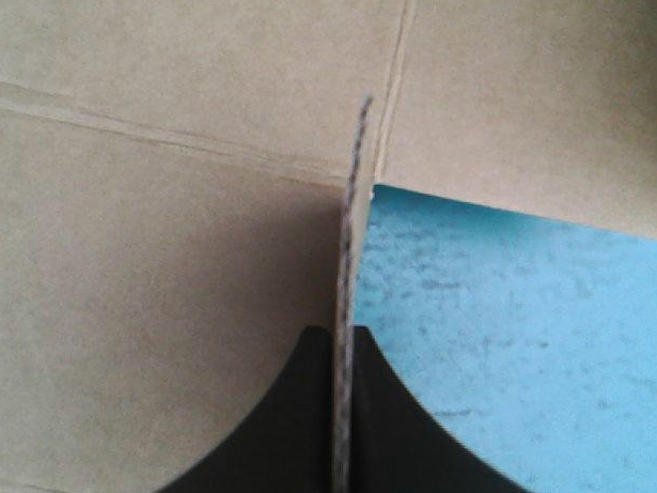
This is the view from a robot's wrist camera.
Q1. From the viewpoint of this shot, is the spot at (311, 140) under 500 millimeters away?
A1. Yes

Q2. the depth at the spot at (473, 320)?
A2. 20.5 centimeters

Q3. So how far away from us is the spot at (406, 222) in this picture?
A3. 20.1 centimeters

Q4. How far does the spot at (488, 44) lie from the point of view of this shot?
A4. 20.2 centimeters

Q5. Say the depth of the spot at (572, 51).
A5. 20.6 centimeters

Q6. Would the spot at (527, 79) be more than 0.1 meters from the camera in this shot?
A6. Yes

